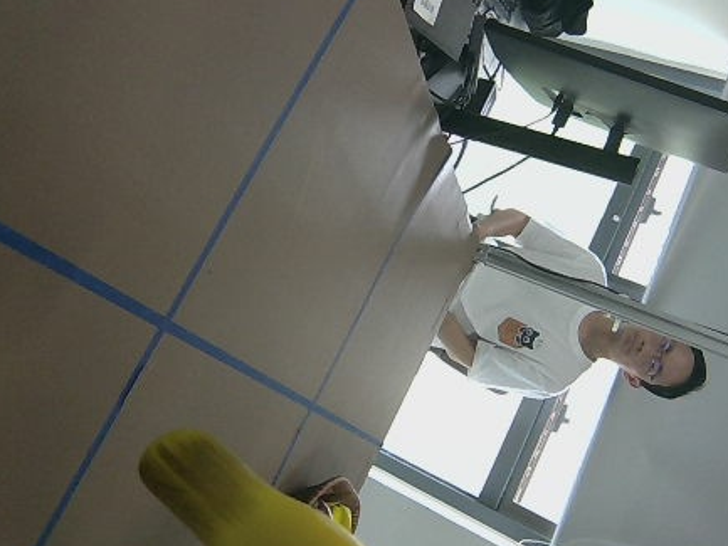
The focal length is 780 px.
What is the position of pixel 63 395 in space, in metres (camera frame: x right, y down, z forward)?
(-0.217, 0.089, 0.559)

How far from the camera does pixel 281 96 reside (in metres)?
0.662

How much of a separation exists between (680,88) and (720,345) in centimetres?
56.5

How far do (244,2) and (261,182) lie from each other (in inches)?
6.66

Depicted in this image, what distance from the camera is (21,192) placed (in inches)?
17.82

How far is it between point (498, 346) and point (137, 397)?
1.798 m

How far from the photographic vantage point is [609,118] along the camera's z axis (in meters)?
1.130

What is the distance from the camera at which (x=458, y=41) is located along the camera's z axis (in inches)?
42.25

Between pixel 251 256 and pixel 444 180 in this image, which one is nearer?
pixel 251 256

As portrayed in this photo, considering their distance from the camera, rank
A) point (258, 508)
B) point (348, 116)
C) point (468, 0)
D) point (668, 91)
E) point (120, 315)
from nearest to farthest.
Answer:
point (258, 508), point (120, 315), point (348, 116), point (668, 91), point (468, 0)

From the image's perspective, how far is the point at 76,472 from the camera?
0.609 meters

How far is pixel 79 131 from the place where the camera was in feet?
1.557

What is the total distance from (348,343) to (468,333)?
4.556 ft

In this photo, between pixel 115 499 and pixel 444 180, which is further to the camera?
pixel 444 180

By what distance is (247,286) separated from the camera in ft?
2.423

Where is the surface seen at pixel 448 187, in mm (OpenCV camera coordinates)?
(123, -126, 1148)

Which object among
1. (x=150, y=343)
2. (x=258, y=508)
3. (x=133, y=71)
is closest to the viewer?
(x=258, y=508)

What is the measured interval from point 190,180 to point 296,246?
0.215m

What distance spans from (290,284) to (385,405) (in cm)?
53.6

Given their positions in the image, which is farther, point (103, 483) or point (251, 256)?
point (251, 256)

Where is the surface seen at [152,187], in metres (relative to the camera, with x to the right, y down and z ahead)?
(-0.153, -0.062, 0.557)

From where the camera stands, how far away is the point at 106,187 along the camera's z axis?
51.4 cm

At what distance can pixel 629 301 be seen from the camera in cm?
135.8
